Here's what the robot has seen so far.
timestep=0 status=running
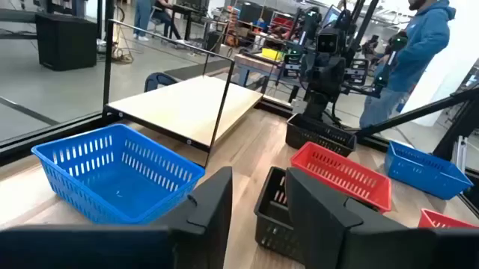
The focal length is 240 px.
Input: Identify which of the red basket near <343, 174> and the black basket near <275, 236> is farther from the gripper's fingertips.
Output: red basket
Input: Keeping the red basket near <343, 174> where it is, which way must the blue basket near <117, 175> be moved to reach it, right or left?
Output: right
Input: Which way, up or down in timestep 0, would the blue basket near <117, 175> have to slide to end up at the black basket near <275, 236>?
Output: down
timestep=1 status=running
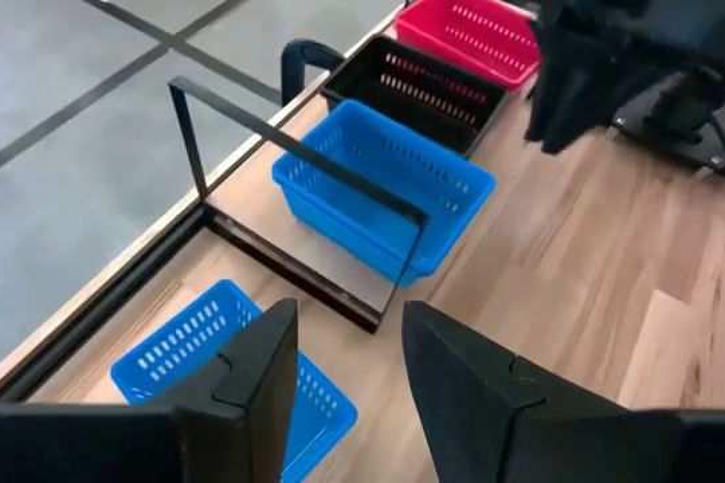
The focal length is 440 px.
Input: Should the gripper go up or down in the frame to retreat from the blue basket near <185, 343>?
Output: up
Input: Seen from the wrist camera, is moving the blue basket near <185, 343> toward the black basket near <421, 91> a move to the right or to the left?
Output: right
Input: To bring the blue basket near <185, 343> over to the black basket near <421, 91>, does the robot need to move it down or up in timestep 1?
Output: up
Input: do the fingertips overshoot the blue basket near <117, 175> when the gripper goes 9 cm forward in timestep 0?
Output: Nope.
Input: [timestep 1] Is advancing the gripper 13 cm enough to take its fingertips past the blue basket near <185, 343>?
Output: Nope.
